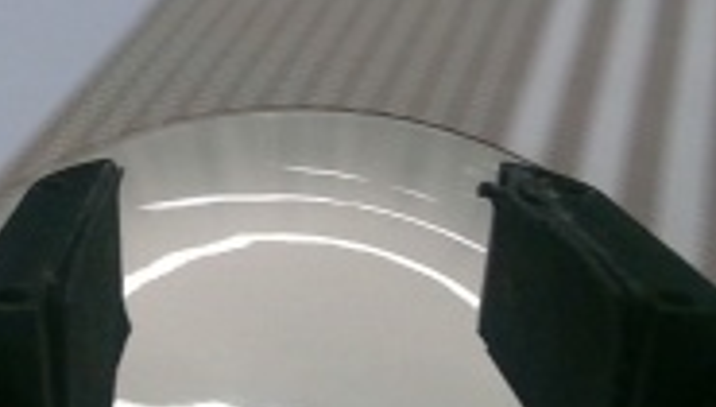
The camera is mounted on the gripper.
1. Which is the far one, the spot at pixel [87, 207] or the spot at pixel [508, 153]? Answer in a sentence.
My answer is the spot at pixel [508, 153].
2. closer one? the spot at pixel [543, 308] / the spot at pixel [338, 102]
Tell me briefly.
The spot at pixel [543, 308].
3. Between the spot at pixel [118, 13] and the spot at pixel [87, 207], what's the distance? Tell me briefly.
Approximately 0.263 m.
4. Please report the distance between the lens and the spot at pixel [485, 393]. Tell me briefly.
About 0.202 m from the camera.
